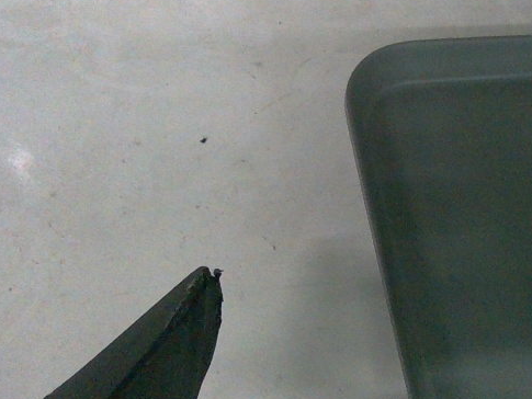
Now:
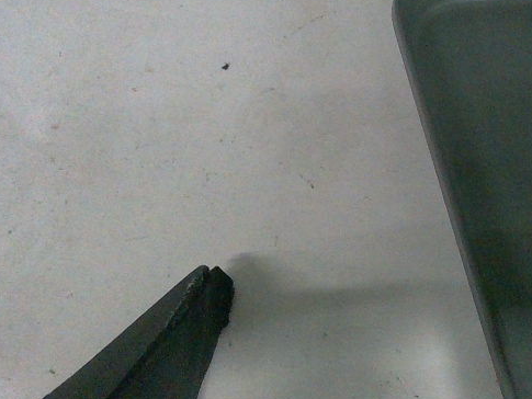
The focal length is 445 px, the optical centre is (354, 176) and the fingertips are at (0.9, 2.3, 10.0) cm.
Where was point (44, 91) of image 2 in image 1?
[44, 162]
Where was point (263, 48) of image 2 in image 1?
[237, 124]
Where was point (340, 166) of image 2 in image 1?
[299, 229]
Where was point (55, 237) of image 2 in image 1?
[50, 293]
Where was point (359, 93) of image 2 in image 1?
[318, 165]
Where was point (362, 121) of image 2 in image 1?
[319, 189]
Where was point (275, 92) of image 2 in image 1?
[246, 163]
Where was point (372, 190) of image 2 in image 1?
[324, 250]
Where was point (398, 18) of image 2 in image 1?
[350, 102]
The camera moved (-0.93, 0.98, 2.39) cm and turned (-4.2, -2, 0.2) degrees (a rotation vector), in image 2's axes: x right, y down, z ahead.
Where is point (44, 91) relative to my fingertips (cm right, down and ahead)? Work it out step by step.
In image 1: (44, 162)
Lens distortion: small
Without the rotation = (44, 162) rotated by (4.2, 2, -0.2) degrees = (65, 131)
Parallax in y = 131 - 91 = 40 px
Pixels from centre = 131 - 176 = -45 px
Depth = (focal length · move down - pixels from centre · move ahead) / parallax = (445 · 0.98 - (-45) · 2.39) / 40 = (436.1 - (-107.55)) / 40 = 543.65 / 40 = 13.6 cm
Right of the camera = (x - centre x) · depth / focal length = (44 - 354) · 13.6 / 445 = -9.5 cm
Down from the camera = (y - centre y) · depth / focal length = (91 - 176) · 13.6 / 445 = -2.6 cm
From the fingertips = (right, down, depth) - fingertips = (-9.5, -2.6, 13.6) - (0.9, 2.3, 10.0) = (-10.4, -4.9, 3.6) cm
Would the fingertips close on that exact spot? no
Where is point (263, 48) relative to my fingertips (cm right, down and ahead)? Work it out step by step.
In image 1: (237, 124)
Lens distortion: small
Without the rotation = (237, 124) rotated by (4.2, 2, -0.2) degrees = (252, 92)
Parallax in y = 92 - 48 = 44 px
Pixels from centre = 92 - 176 = -84 px
Depth = (focal length · move down - pixels from centre · move ahead) / parallax = (445 · 0.98 - (-84) · 2.39) / 44 = (436.1 - (-200.76)) / 44 = 636.86 / 44 = 14.5 cm
Right of the camera = (x - centre x) · depth / focal length = (263 - 354) · 14.5 / 445 = -3.0 cm
Down from the camera = (y - centre y) · depth / focal length = (48 - 176) · 14.5 / 445 = -4.2 cm
From the fingertips = (right, down, depth) - fingertips = (-3.0, -4.2, 14.5) - (0.9, 2.3, 10.0) = (-3.9, -6.5, 4.5) cm
Would the fingertips close on that exact spot? no
